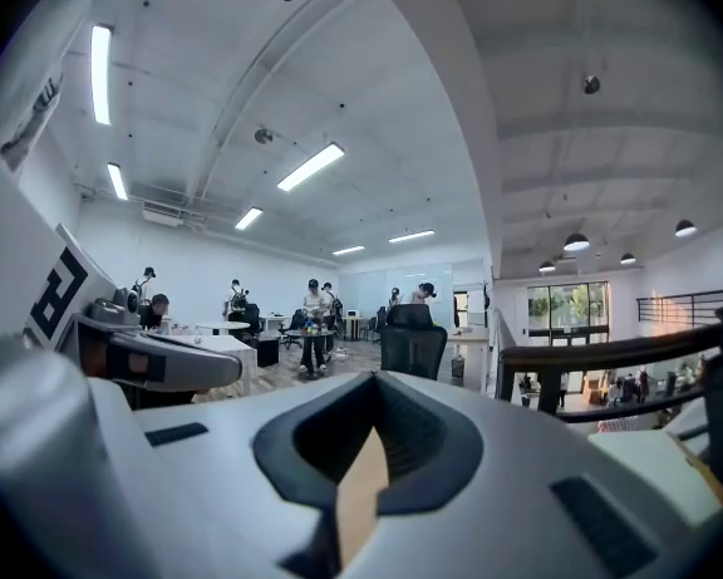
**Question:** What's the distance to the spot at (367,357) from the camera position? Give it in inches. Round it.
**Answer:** 162 in.

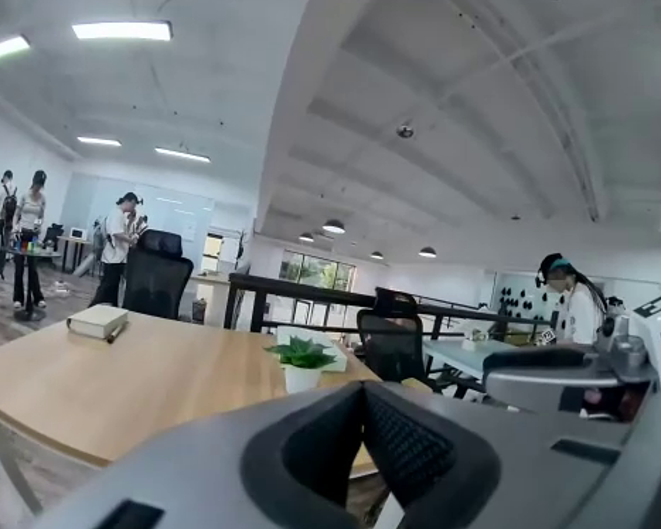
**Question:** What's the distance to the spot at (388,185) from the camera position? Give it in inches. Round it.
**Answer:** 194 in.

